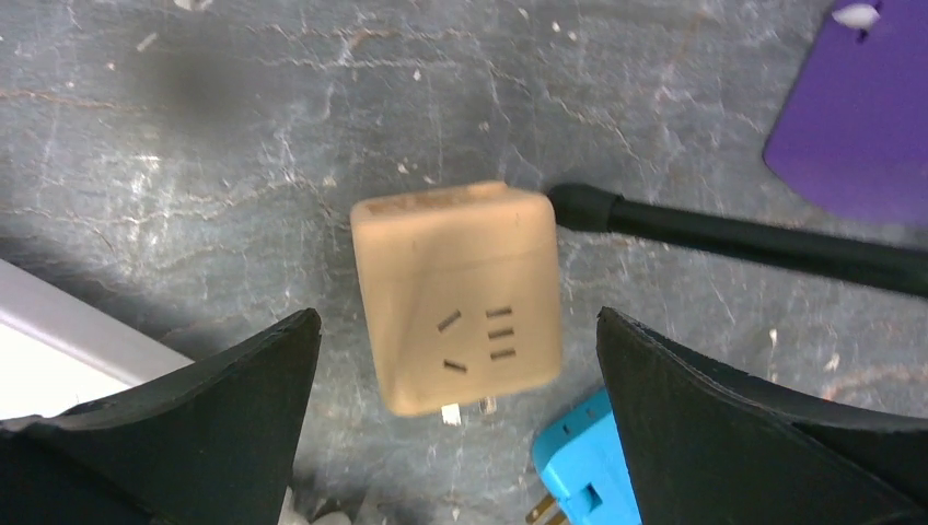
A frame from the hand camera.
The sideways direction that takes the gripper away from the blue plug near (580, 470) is left.
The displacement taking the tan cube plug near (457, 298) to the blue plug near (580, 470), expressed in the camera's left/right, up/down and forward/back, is 53mm to the right, 81mm down and 77mm forward.
